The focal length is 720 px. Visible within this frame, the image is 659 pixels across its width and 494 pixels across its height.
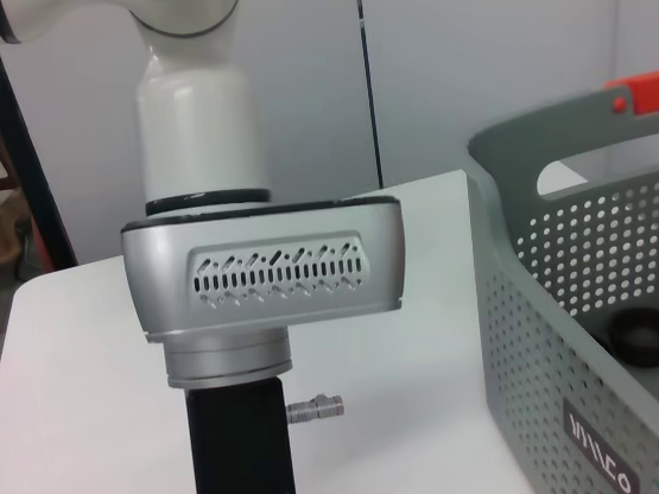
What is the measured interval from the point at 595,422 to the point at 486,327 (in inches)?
4.86

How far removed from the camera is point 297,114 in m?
0.858

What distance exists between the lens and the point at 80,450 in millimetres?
521

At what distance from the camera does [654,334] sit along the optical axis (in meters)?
0.508

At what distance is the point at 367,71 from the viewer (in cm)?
84.8

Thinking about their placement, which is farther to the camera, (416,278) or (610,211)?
(416,278)

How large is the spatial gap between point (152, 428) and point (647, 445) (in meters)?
0.358

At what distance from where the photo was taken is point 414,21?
32.27 inches

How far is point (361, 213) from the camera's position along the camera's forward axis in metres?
0.305

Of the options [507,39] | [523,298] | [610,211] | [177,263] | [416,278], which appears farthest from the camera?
[507,39]

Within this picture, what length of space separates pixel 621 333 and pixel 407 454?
0.176 meters

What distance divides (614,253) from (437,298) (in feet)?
0.518

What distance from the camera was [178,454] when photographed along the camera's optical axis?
0.502 m

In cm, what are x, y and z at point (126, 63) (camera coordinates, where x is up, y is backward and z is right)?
(19.5, -76.9, -21.6)

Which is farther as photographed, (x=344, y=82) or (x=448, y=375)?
(x=344, y=82)

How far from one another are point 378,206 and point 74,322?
44.3 cm

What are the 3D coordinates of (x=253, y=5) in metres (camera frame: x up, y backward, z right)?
(0.263, -0.783, -0.082)

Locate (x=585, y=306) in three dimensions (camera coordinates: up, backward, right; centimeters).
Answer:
(-4.2, -51.2, 18.2)

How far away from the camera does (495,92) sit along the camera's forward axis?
0.875m

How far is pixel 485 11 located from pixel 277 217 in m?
0.614

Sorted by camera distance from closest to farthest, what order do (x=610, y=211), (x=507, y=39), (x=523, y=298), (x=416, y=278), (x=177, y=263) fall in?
1. (x=177, y=263)
2. (x=523, y=298)
3. (x=610, y=211)
4. (x=416, y=278)
5. (x=507, y=39)

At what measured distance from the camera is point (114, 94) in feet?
2.566

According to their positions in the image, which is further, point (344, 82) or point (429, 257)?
point (344, 82)
